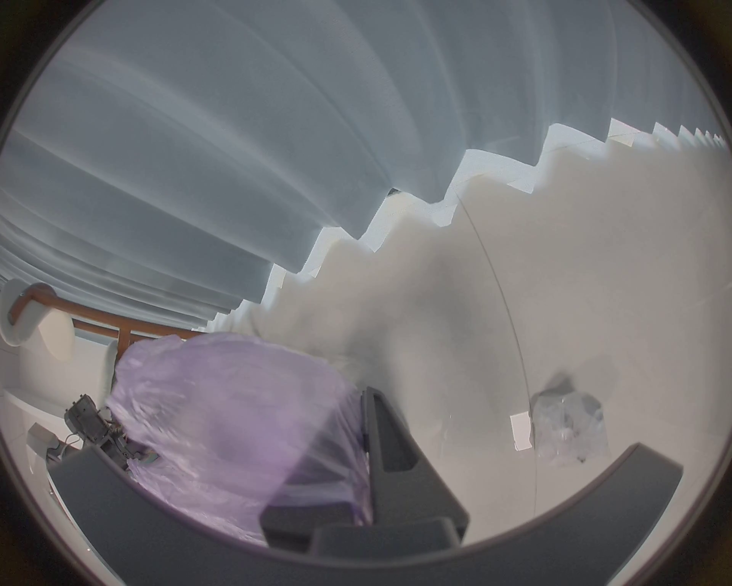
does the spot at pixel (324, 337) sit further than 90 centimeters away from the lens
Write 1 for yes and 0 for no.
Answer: 0
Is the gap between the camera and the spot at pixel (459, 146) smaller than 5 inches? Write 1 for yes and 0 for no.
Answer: 0
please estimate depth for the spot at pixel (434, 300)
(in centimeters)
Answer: About 30.5 centimeters.
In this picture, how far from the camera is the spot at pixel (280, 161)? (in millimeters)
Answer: About 223 millimeters.
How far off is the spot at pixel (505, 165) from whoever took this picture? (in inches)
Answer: Roughly 10.7 inches.
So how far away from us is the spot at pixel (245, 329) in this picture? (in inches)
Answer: Depth: 24.9 inches.
